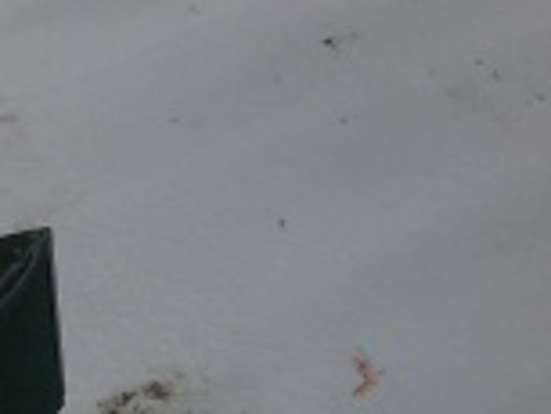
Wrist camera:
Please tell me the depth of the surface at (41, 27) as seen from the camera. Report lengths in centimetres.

31.1 cm

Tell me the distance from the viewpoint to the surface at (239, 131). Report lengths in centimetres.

25.8 cm

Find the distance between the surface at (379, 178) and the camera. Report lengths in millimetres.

239 mm

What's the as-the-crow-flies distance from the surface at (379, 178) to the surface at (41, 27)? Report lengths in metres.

0.157 m

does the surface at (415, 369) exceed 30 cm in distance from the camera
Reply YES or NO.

NO

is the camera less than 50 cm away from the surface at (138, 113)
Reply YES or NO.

YES

